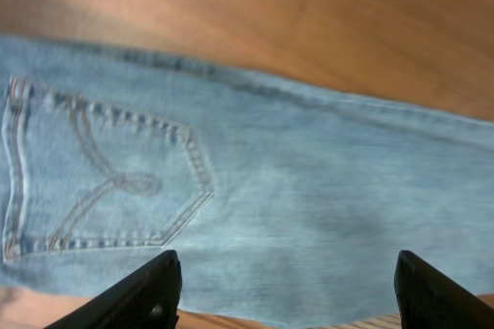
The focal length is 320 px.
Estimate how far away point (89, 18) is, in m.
0.259
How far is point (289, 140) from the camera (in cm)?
30.5
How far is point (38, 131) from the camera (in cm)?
25.9
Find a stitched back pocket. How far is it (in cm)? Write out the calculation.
Pixel: (112, 187)
Endpoints: (108, 104), (108, 247)
Span in the image = 247 - 104 = 143 px
Physical span ~ 12.8 cm
Depth = focal length * physical span / span in the image = 320 * 12.8 / 143 = 28.6 cm
